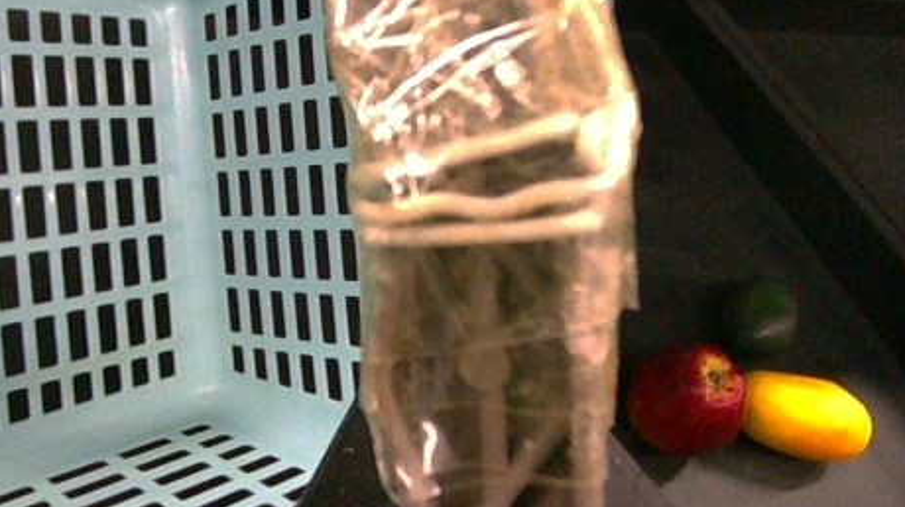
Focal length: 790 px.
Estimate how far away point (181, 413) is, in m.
0.351
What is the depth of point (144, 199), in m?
0.355
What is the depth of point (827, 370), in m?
0.710
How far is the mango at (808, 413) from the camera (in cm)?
60.5
